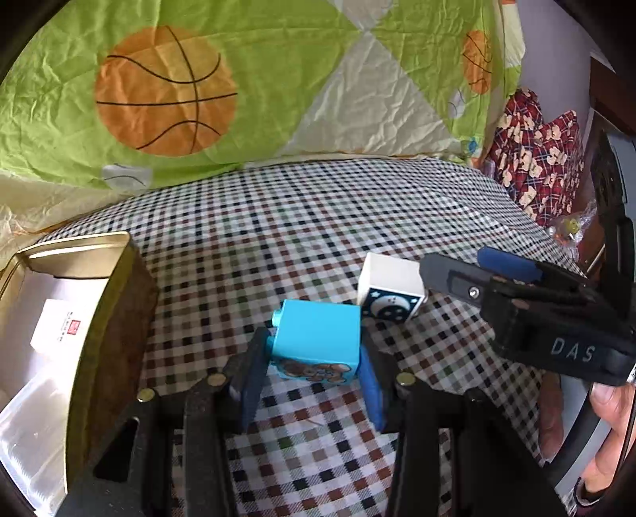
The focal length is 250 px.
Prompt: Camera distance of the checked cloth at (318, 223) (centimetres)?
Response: 22.7

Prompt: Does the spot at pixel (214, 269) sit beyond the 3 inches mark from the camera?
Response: Yes

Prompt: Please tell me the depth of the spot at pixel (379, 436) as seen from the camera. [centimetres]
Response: 10.5

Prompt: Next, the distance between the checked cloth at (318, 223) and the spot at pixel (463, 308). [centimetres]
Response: 15.2

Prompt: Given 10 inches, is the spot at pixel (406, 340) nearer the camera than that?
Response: Yes

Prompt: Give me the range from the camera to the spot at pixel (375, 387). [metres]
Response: 0.075

